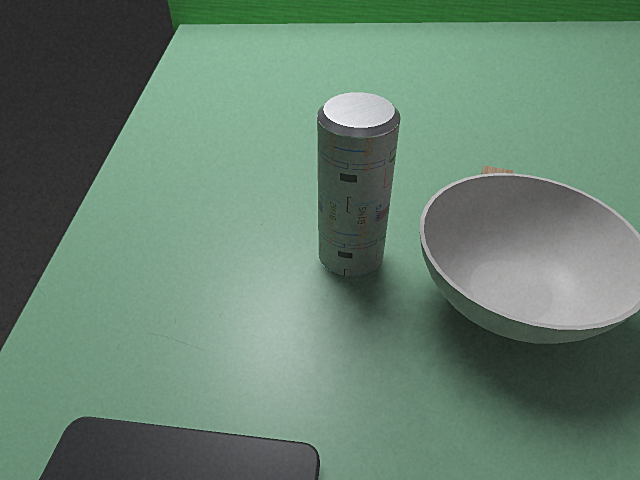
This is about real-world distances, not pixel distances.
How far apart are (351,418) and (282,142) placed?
0.32m

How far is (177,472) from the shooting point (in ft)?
0.88

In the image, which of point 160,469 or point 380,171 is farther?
point 380,171

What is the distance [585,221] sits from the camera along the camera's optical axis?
36.9cm

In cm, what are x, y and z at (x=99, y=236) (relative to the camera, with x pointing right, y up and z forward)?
(-19.1, 0.3, 41.8)

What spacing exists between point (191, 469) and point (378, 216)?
197 millimetres

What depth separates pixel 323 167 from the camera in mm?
320

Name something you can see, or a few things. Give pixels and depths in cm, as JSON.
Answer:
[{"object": "can", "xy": [355, 180], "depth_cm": 31.2}]

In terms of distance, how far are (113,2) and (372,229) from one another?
4104 millimetres

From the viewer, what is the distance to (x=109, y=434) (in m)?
0.28

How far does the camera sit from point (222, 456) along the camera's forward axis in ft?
0.90

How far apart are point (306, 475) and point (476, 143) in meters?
0.39

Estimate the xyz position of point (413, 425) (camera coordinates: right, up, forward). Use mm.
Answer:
(57, -113, 295)

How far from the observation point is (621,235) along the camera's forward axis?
34.4 cm

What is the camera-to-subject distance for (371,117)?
0.30 meters

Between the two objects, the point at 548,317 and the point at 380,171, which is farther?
the point at 548,317

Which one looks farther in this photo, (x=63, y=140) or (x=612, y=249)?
(x=63, y=140)

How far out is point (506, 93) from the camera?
602 mm
